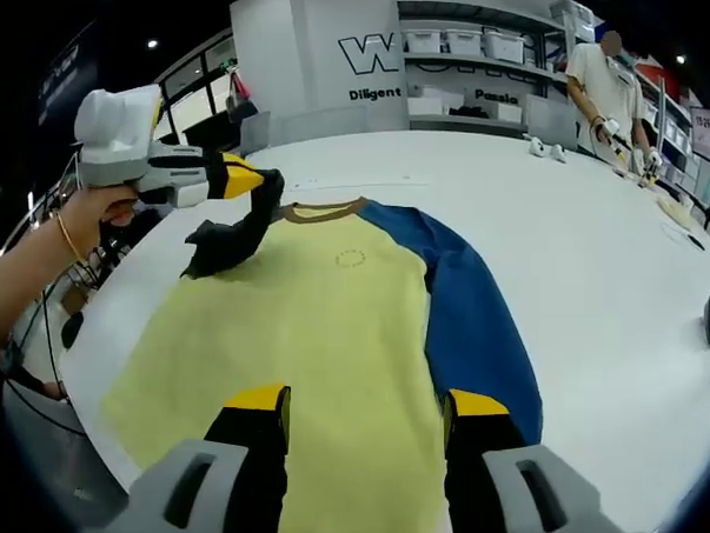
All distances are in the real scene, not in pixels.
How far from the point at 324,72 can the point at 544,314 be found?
279.4 cm

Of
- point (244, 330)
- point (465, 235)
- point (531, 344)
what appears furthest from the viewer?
point (465, 235)

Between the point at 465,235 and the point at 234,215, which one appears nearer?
the point at 465,235

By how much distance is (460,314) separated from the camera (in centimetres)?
19.2

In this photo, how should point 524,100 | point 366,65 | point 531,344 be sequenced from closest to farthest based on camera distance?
point 531,344 → point 524,100 → point 366,65

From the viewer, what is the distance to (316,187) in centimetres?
48.4

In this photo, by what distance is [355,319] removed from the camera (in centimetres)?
21.4

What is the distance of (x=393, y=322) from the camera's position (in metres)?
0.20

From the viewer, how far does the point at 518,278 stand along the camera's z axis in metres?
0.22

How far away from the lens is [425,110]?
1.65 meters

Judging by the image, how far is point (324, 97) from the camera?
7.101ft

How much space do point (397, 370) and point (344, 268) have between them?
0.13m

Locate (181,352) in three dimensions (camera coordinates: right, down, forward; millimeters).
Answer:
(-183, 87, 203)

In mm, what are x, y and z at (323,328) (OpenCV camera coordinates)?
(-28, 54, 211)

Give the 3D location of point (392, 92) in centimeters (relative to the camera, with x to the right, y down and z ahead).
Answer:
(36.9, -179.6, 207.0)

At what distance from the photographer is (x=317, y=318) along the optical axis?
0.725 ft

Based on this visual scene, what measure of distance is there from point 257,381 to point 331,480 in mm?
100

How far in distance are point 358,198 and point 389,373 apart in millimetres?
311

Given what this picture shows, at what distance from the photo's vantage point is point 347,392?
0.16 meters

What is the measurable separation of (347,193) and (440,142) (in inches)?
18.25

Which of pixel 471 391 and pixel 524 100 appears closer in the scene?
pixel 471 391

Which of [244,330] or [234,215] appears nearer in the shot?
[244,330]

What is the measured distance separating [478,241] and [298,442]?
0.924 feet
